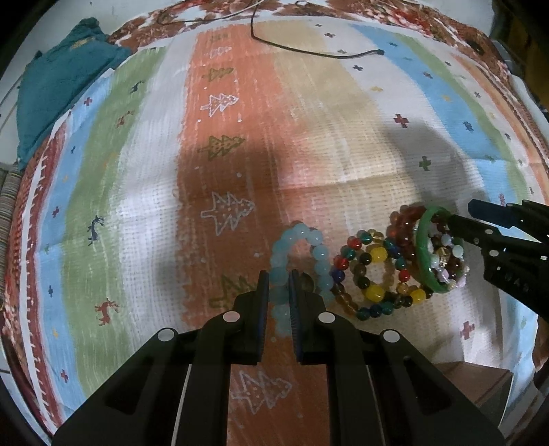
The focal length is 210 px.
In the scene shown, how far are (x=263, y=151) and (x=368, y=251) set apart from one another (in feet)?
0.38

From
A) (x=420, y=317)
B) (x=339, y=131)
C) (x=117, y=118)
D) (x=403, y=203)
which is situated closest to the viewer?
(x=420, y=317)

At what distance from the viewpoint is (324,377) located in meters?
0.12

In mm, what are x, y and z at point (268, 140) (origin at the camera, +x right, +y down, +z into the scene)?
(-9, -76, 176)

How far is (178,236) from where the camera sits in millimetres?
149

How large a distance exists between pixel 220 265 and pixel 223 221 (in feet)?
0.11

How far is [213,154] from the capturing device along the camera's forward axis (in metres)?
0.17

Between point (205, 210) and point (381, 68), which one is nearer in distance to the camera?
point (205, 210)

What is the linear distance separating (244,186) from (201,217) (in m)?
0.04

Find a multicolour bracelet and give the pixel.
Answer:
(374,274)

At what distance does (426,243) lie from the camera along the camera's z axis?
12.5 centimetres

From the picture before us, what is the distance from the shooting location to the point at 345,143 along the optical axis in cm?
17.3

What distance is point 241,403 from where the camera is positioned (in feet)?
0.35

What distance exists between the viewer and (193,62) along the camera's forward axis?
0.735ft

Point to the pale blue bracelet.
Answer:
[299,261]

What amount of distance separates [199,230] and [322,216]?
9.3 centimetres

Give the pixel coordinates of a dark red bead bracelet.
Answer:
(401, 223)

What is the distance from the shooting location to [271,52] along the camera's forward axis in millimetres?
223

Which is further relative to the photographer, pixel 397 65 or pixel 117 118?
pixel 397 65

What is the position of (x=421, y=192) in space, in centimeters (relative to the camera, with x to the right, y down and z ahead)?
(13.0, -3.1, 15.9)
